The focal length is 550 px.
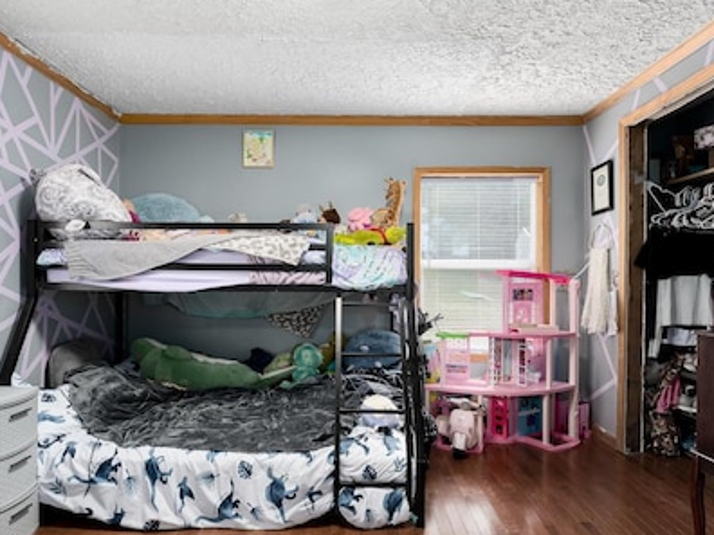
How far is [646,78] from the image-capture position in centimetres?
328

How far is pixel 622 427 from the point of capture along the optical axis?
11.5 feet

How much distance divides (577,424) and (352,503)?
6.76ft

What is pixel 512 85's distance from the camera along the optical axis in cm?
350

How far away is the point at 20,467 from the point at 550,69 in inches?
134

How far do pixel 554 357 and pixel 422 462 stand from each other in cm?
211

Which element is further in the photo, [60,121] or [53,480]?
[60,121]

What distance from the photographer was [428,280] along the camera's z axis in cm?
431

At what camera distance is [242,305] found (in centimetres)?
410

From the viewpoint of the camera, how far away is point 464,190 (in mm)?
4327

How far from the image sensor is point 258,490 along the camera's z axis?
8.14 ft

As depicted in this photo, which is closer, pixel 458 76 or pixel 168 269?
pixel 168 269

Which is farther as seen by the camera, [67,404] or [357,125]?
[357,125]

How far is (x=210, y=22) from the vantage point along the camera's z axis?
266cm

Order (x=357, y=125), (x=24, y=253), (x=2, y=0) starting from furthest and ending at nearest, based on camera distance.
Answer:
1. (x=357, y=125)
2. (x=24, y=253)
3. (x=2, y=0)

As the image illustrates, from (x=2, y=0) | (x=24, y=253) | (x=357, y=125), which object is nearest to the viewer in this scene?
(x=2, y=0)

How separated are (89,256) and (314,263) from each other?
1.16m

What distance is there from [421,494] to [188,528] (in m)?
1.07

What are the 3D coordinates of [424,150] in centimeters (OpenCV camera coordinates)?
(53, -91, 424)

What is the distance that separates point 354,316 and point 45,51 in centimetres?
257

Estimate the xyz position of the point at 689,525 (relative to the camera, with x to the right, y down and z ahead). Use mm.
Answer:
(1531, 1187, 2475)

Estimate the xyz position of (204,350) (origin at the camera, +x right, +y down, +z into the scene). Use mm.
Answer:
(-1171, 640, 4205)

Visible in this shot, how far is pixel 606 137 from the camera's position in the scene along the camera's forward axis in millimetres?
3855
